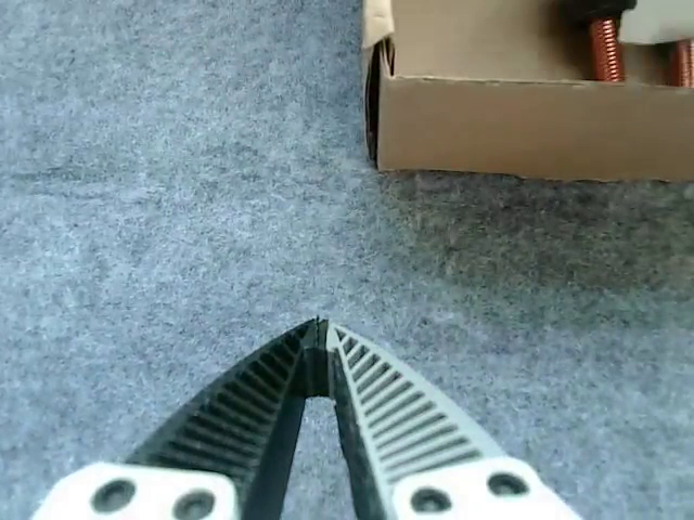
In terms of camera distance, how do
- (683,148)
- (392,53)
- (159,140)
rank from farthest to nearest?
(159,140), (683,148), (392,53)

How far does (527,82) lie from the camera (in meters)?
0.112

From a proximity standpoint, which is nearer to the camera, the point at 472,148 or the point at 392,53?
the point at 392,53

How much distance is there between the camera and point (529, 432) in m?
0.146

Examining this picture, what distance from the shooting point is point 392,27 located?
0.339ft

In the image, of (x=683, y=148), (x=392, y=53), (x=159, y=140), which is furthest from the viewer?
(x=159, y=140)

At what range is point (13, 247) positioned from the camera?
0.167 m

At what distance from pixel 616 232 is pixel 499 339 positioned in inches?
2.06

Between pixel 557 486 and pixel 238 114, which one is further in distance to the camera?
pixel 238 114

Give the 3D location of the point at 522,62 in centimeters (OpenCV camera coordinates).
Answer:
(6.2, -7.0, 17.4)

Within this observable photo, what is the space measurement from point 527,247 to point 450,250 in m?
0.025

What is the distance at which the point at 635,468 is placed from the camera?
142mm

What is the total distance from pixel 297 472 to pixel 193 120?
0.123 meters

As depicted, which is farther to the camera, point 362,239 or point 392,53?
point 362,239

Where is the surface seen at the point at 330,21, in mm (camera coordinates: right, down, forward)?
(-6, -89, 183)

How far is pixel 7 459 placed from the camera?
150 millimetres

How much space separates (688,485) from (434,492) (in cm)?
11.3

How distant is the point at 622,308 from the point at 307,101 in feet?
0.410

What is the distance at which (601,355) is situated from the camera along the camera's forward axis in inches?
5.89

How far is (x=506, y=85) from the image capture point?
113mm

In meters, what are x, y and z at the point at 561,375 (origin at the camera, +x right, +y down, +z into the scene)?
(0.065, 0.035, 0.149)

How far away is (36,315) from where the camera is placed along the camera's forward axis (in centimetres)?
16.0

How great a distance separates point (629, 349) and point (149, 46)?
19.6 cm
